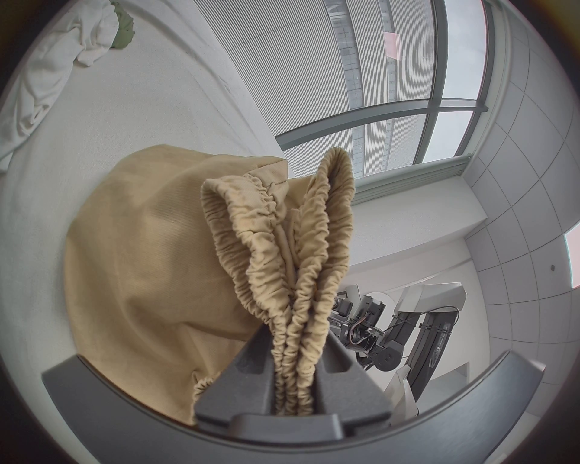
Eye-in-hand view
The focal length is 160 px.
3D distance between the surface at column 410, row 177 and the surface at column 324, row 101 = 1.41 m
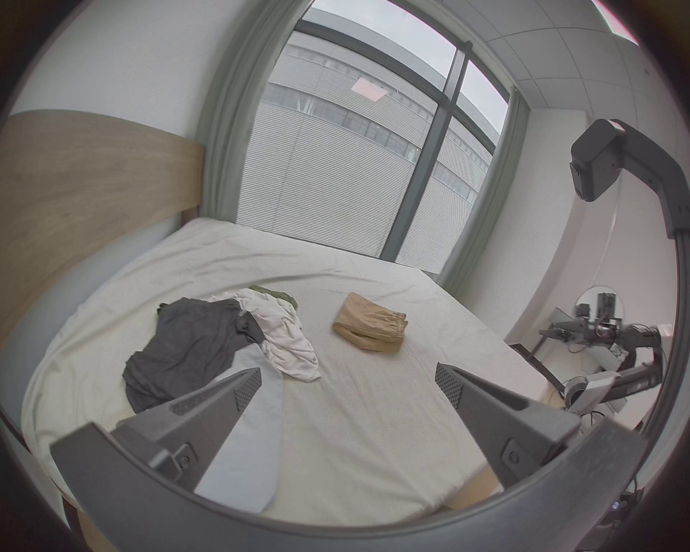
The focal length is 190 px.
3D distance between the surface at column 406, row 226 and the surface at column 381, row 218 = 0.23 m
